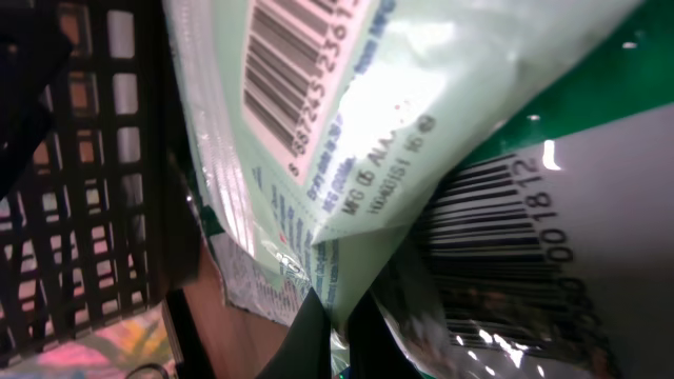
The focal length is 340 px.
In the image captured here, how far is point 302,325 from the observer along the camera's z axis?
0.069 metres

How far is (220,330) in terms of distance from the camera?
29.8cm

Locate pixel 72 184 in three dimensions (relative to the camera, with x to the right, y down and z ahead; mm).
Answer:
(-173, -2, 224)

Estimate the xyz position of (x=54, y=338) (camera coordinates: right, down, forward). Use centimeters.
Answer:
(-22.3, 12.0, 27.0)

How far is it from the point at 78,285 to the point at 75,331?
0.049 m

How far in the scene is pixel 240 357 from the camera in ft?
0.855

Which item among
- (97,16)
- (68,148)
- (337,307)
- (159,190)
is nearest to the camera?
(337,307)

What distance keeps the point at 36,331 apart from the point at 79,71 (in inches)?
7.97

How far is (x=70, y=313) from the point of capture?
0.875ft

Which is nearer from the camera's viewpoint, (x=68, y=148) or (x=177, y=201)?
(x=68, y=148)

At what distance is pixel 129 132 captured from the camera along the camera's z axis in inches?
9.13

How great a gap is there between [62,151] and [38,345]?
16.7 cm

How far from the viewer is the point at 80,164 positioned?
8.73 inches

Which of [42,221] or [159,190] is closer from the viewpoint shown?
[42,221]

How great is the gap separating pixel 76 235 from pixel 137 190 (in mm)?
50

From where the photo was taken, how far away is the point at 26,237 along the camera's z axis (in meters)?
0.221

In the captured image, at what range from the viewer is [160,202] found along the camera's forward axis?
274 mm

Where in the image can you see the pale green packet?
(348,158)
